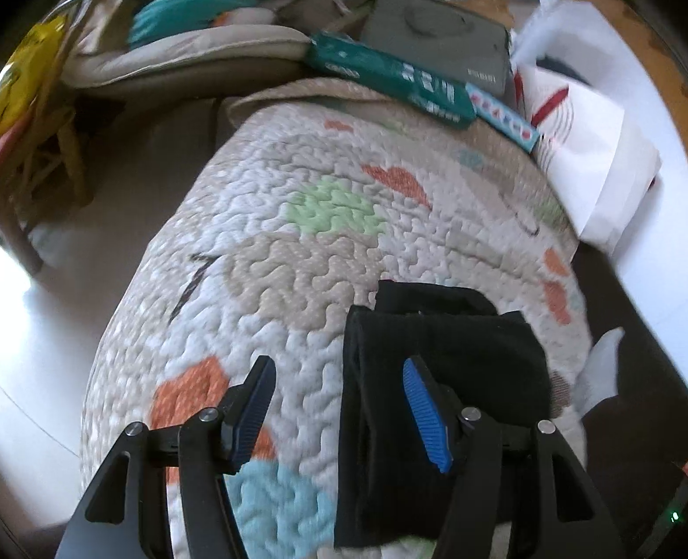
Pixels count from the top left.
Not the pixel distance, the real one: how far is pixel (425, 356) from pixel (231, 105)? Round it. 45 centimeters
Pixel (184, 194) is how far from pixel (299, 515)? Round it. 73 centimeters
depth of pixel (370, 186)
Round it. 29 centimeters
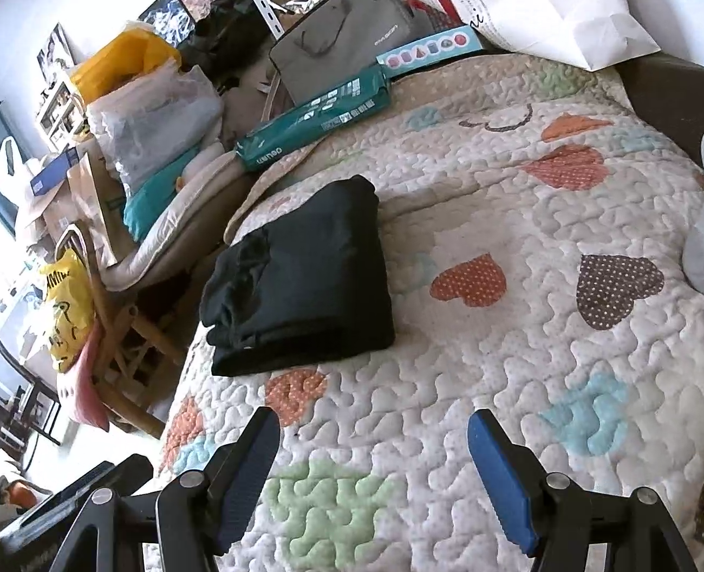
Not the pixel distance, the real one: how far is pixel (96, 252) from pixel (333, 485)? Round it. 94 centimeters
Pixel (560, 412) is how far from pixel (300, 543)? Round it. 18 centimeters
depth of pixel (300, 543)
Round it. 16 centimeters
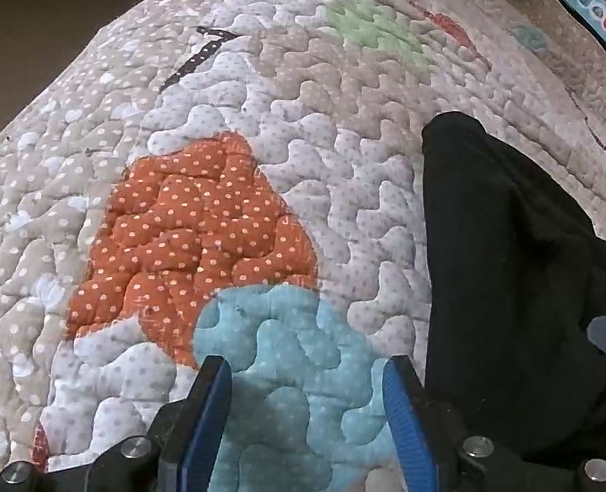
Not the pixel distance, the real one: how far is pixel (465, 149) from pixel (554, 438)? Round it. 14 centimeters
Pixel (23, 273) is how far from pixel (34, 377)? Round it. 4 centimeters
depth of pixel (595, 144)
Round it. 43 centimeters
